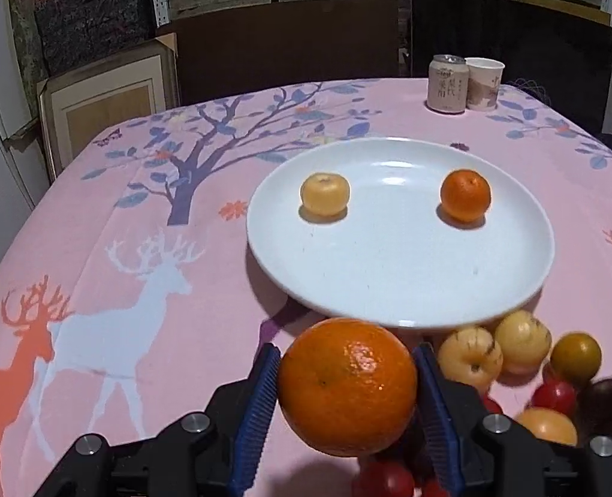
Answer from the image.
Does the can at x=448, y=84 or the small orange at x=466, y=196 sit farther from the camera?
the can
Does the paper cup at x=484, y=82 or the spot at pixel x=226, y=458 sit farther from the camera?
the paper cup at x=484, y=82
Does the pink tablecloth at x=111, y=240 or the spot at pixel x=361, y=253 sit farther from the camera?
the pink tablecloth at x=111, y=240
Does the spot at pixel x=144, y=380 or the spot at pixel x=442, y=269 sit farther from the camera?
the spot at pixel x=442, y=269
Does the spot at pixel x=329, y=376 or the spot at pixel x=178, y=292 sit farther from the camera?
the spot at pixel x=178, y=292
I'd like the distance from the camera to the spot at pixel x=364, y=317.
8.1in
